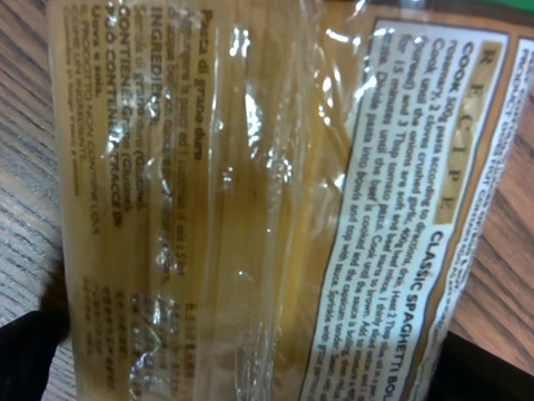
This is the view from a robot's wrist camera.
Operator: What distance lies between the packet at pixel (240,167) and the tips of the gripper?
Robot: 52 millimeters
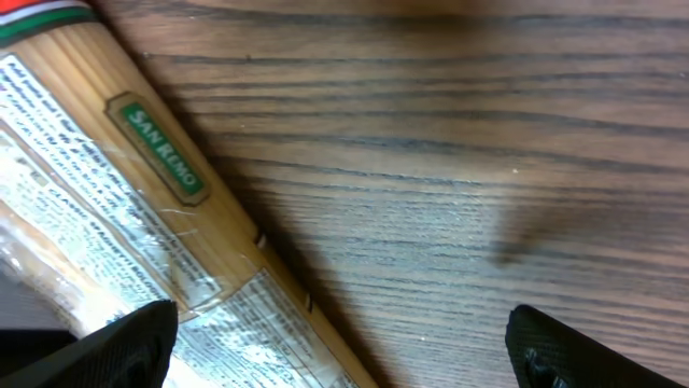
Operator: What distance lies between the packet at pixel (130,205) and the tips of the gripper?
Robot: 68 millimeters
